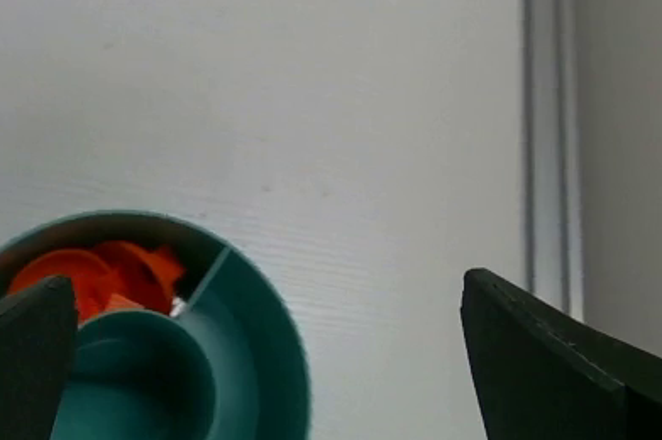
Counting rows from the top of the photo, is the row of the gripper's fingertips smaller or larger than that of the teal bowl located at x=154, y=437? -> smaller
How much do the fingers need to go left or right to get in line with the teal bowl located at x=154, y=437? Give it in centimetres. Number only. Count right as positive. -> -5.8
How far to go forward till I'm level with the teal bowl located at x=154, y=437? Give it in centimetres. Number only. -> 3.4
